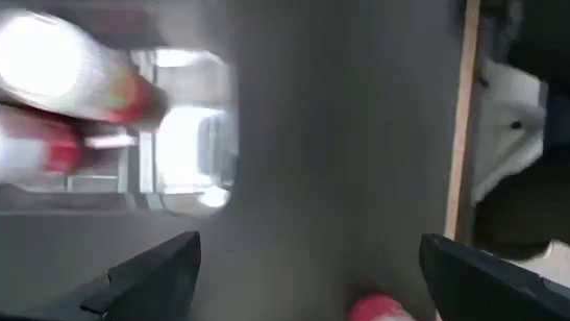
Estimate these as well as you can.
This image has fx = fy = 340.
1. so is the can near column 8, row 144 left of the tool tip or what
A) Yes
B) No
A
